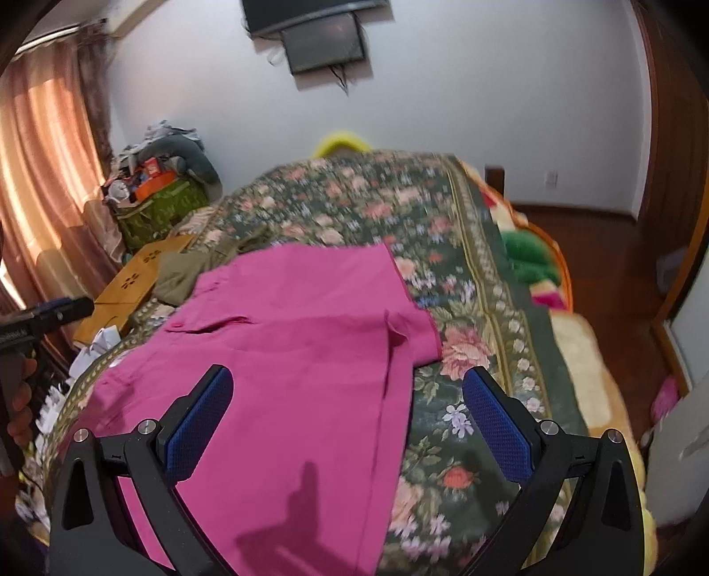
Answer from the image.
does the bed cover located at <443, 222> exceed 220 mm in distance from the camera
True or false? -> true
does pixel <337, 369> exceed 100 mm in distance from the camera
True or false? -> true
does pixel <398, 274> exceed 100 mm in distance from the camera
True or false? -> true
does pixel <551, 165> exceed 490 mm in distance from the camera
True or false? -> true
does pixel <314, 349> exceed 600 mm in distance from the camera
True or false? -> false
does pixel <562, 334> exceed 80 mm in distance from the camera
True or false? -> true
